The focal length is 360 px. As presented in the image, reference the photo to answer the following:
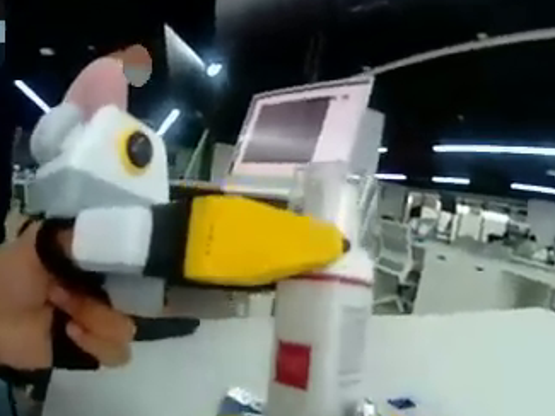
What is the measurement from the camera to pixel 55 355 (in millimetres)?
171

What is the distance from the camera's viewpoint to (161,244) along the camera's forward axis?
0.120 metres

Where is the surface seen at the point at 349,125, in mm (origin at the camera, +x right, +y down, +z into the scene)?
(131, -158, 654)

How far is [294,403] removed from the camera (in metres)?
0.100

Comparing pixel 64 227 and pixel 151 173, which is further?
pixel 151 173

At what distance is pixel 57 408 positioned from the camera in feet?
0.625

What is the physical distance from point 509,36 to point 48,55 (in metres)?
5.545

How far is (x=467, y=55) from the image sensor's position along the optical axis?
10.082 ft

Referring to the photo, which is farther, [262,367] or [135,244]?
[262,367]

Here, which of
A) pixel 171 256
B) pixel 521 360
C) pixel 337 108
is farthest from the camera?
pixel 337 108

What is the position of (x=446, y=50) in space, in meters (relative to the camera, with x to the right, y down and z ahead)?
(1.580, -1.615, 3.001)

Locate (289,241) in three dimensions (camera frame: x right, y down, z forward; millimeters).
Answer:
(4, 10, 108)

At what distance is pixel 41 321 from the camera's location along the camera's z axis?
0.166 meters

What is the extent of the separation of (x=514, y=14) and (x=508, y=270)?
6.738 ft

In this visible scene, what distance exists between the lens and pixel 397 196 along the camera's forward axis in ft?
17.980

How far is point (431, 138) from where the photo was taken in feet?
16.931

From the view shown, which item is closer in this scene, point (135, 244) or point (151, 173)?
point (135, 244)

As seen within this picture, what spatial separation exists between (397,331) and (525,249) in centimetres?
522.3

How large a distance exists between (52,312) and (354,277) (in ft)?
0.563

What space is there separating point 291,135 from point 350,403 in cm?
69.0

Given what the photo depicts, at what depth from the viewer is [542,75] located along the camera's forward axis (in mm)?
2685

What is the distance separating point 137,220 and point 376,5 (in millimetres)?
625

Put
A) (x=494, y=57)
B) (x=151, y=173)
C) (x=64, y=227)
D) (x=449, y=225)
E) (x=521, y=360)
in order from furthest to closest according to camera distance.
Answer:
1. (x=449, y=225)
2. (x=494, y=57)
3. (x=521, y=360)
4. (x=151, y=173)
5. (x=64, y=227)
